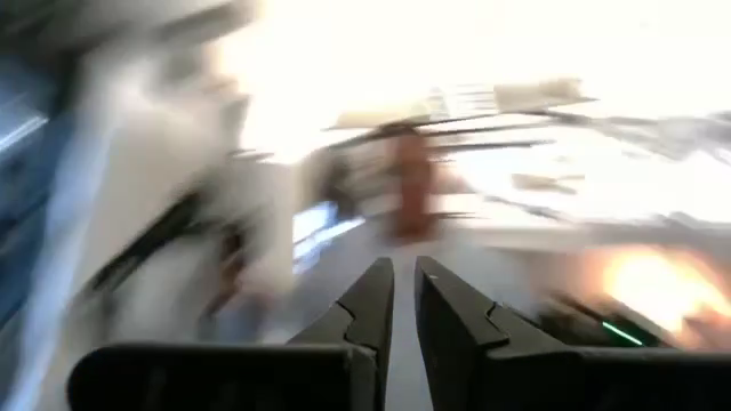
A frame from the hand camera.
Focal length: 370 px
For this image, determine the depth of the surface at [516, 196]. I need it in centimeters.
About 198.6cm.
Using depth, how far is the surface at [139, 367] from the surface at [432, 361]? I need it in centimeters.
Straight line: 6.3cm.
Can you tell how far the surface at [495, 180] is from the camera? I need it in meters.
I'd say 1.987m.
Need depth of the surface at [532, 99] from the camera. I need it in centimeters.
198.0cm.
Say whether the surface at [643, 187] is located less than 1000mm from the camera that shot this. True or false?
false
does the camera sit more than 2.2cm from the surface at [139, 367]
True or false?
true
